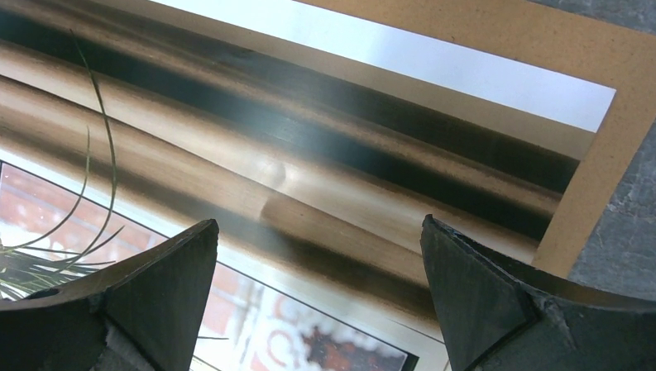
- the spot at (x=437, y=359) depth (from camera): 16.0 centimetres
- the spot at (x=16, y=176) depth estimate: 21.9 centimetres
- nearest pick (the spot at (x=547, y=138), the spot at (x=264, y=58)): The spot at (x=547, y=138)
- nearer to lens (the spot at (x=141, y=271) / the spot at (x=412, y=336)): The spot at (x=141, y=271)
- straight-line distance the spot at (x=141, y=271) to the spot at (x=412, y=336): 12.3 centimetres
